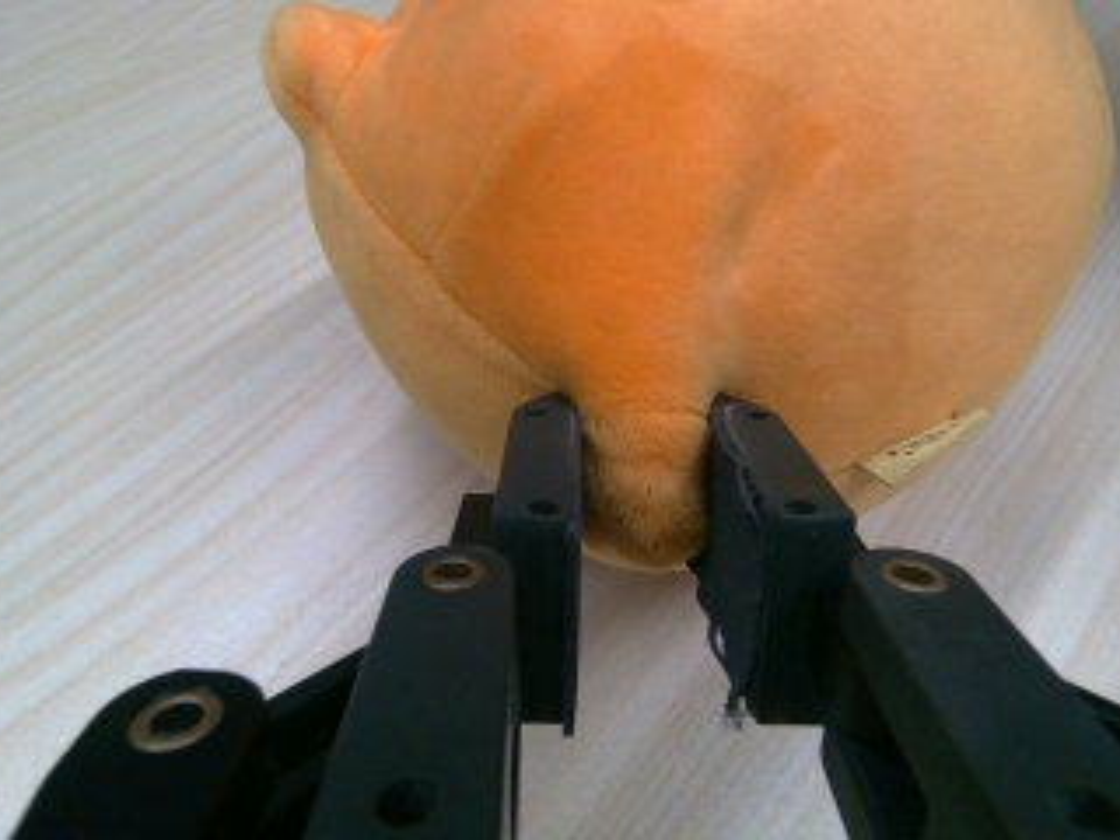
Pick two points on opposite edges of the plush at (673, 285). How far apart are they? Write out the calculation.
Actual size ≈ 11.7 cm
Endpoints: (344, 285), (1069, 285)
Size in the image = 1069 - 344 = 725 px
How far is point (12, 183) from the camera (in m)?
0.223
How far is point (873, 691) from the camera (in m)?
0.065
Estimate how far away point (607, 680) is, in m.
0.149
